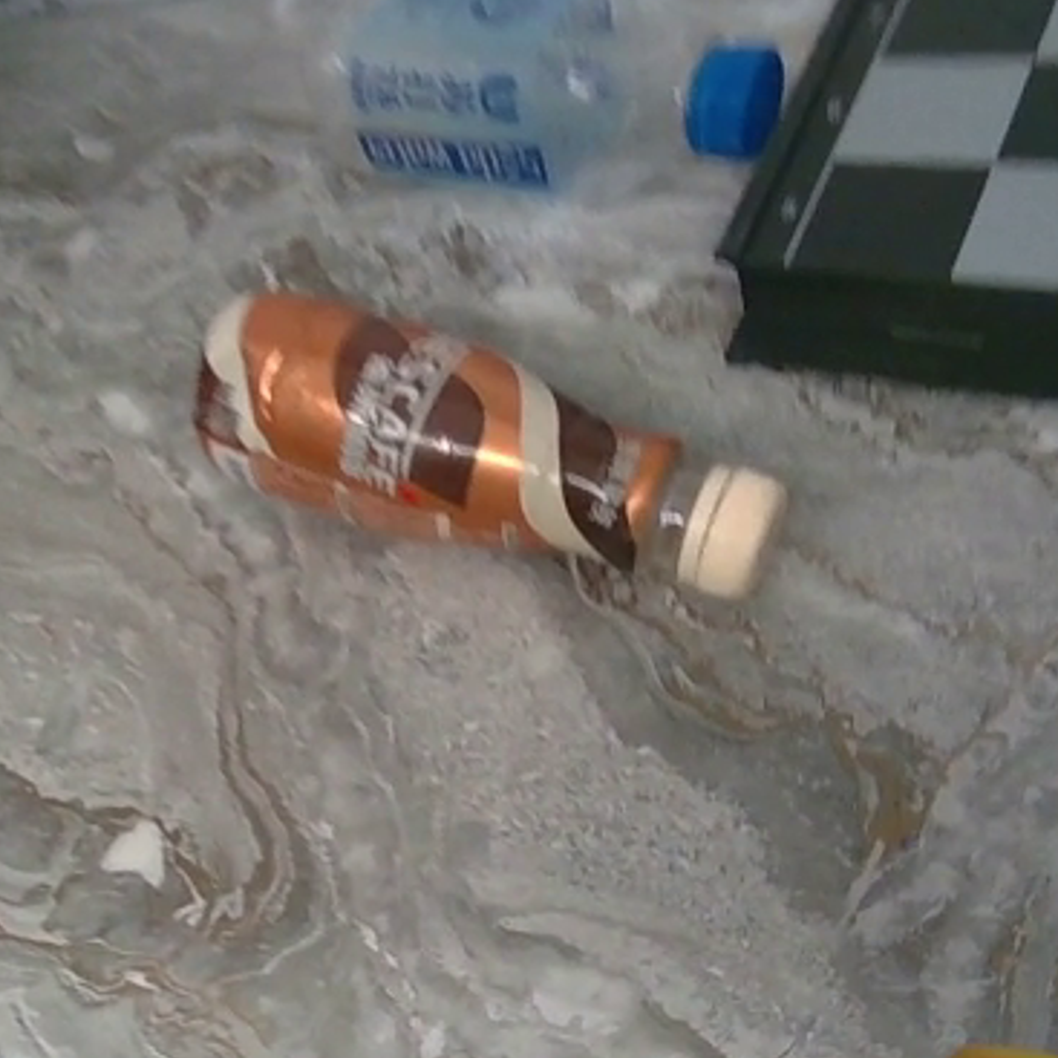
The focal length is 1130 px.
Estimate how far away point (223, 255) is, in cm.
44.3
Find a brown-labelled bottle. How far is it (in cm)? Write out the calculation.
Position in the image: (384, 425)
Endpoints: (203, 362), (766, 550)
Size in the image = sqrt((766 - 203)**2 + (550 - 362)**2) = 594 px
Actual size ~ 16.2 cm
Depth = focal length * actual size / size in the image = 1130 * 16.2 / 594 = 30.8 cm
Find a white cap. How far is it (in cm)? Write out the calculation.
Position in the image: (739, 511)
Endpoints: (707, 591), (753, 470)
Size in the image = sqrt((753 - 707)**2 + (591 - 470)**2) = 129 px
Actual size ~ 3.2 cm
Depth = focal length * actual size / size in the image = 1130 * 3.2 / 129 = 28.0 cm
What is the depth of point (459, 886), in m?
0.286
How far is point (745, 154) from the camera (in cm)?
34.5
